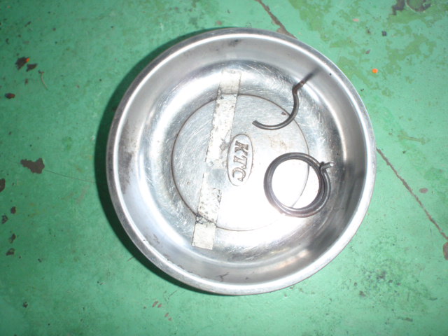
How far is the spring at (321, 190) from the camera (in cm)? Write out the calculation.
Endpoints: (263, 184), (330, 184)
True size ≈ 4.1 cm
Size in pixels = 330 − 263 = 67 px
Focal length ≈ 360 px
Distance = focal length × true size / size in pixels = 360 × 4.1 / 67 = 22.0 cm
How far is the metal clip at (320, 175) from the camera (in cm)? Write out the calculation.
Endpoints: (263, 184), (330, 184)
True size ≈ 4.1 cm
Size in pixels = 330 − 263 = 67 px
Distance = focal length × true size / size in pixels = 360 × 4.1 / 67 = 22.0 cm
